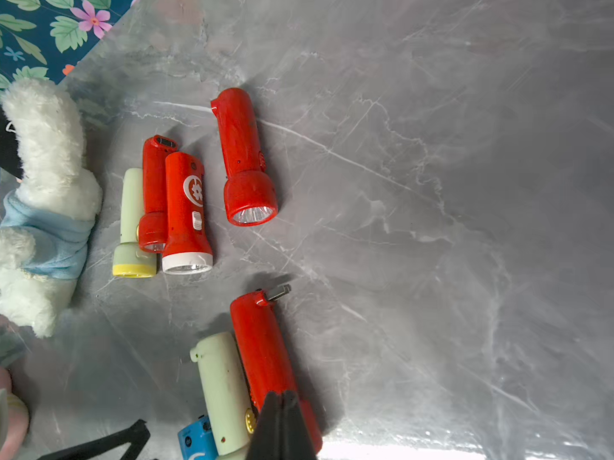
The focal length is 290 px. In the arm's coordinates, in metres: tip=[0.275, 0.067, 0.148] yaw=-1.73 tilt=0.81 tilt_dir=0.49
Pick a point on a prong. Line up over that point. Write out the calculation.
Prong: at (278, 290)
Where the gripper would land: (376, 345)
Gap right in the image ~ -0.074 m
Gap up in the image ~ 0.037 m
Image right, in the arm's axes = (cos(yaw), sin(yaw)) = (cos(-1.73), sin(-1.73)) = (-0.159, -0.987)
Image up, in the arm's axes = (-sin(yaw), cos(yaw)) = (0.987, -0.159)
Move = gap right * image right + gap up * image up = -0.074 * (-0.159, -0.987) + 0.037 * (0.987, -0.159) = (0.048, 0.067) m
Goal = tip + move = (0.275, 0.067) + (0.048, 0.067) = (0.323, 0.134) m
Distance to move = sqrt(0.048**2 + 0.067**2) = 0.082 m
Lined up already (within 0.02 m)? 0.082 >= 0.02, so no
